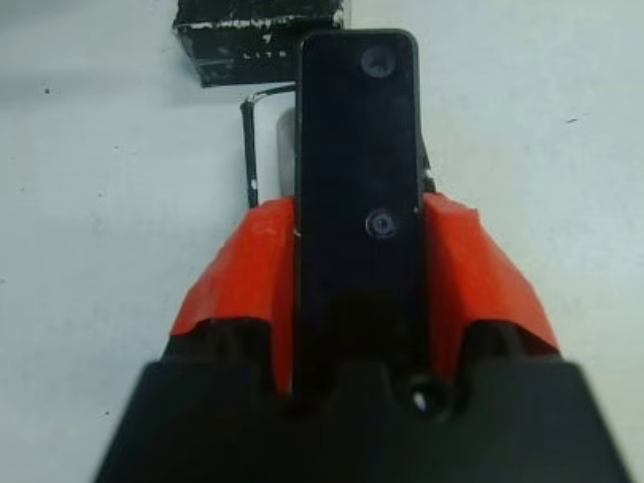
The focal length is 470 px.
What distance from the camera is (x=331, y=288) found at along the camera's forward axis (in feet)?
0.354

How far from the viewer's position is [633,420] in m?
0.111

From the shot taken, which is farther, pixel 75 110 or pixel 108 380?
pixel 75 110

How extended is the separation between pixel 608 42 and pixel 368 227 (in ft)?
0.391

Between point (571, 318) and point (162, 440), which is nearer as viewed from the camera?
point (162, 440)

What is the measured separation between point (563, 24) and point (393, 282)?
0.124 meters

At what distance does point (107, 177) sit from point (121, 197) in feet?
0.035

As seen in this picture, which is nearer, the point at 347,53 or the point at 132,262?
the point at 347,53

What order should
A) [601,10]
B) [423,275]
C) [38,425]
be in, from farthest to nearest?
[601,10] > [38,425] > [423,275]

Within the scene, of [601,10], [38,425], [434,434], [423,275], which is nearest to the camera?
[434,434]

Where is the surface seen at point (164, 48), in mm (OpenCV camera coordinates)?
(-60, -74, 187)

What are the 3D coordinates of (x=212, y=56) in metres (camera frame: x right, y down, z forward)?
(-0.036, -0.062, 0.162)

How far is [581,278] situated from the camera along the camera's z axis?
12.7 centimetres

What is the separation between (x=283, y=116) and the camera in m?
0.137

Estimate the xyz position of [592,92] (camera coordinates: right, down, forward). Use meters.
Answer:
(0.088, -0.049, 0.150)

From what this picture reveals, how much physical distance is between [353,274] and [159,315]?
0.067m

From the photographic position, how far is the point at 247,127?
0.138 metres

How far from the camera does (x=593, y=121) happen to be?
146mm

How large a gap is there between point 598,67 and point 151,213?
155 mm

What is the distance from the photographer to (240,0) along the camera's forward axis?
15.4cm

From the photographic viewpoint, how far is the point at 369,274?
0.352ft

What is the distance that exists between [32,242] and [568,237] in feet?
0.546

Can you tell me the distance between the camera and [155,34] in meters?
0.192
